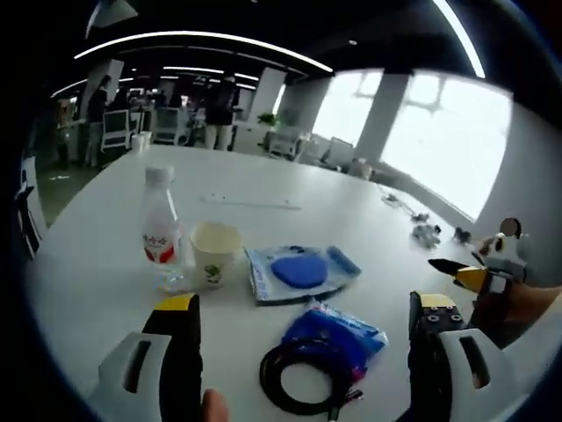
Along the camera's viewing axis, pixel (285, 262) is 0.337 meters out.
Checking pixel (312, 375) against pixel (407, 324), the one with less depth is pixel (312, 375).
Going straight from pixel (360, 342) to pixel (426, 135) covers 2.697 meters.
Pixel (426, 135) lies at roughly 1.925 meters from the camera.
Looking at pixel (310, 189) and pixel (268, 136), what sits nearer the lens is pixel (310, 189).
